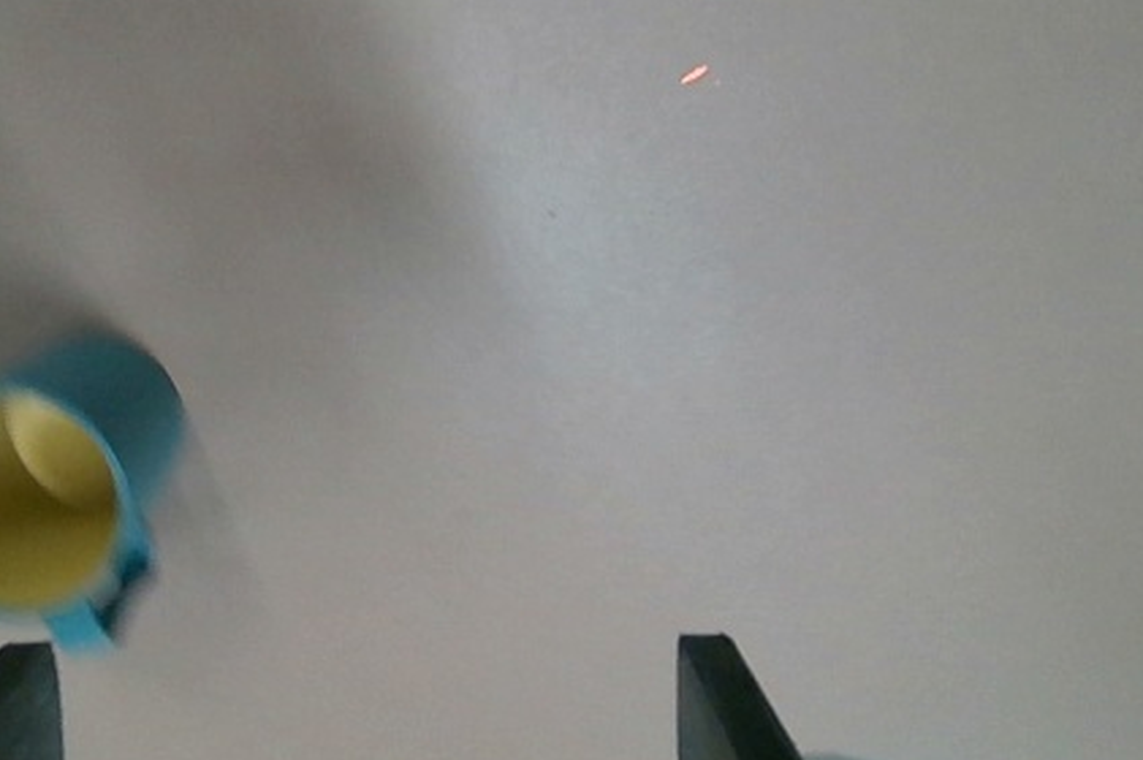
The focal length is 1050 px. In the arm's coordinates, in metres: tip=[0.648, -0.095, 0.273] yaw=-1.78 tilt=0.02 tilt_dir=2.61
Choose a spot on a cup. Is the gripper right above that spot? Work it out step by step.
Cup: at (25, 484)
Where the gripper would land: (410, 329)
Gap right in the image: about -0.157 m
Gap up in the image: about -0.061 m
Image right, in the arm's axes = (cos(yaw), sin(yaw)) = (cos(-1.78), sin(-1.78)) = (-0.208, -0.978)
Image up, in the arm's axes = (-sin(yaw), cos(yaw)) = (0.978, -0.208)
Move = gap right * image right + gap up * image up = -0.157 * (-0.208, -0.978) + (-0.061) * (0.978, -0.208) = (-0.027, 0.166) m
Target = tip + move = (0.648, -0.095) + (-0.027, 0.166) = (0.621, 0.071) m
Length of the move = sqrt((-0.027)^2 + 0.166^2) = 0.168 m
Lined up (within 0.02 m)? 0.168 >= 0.02, so no
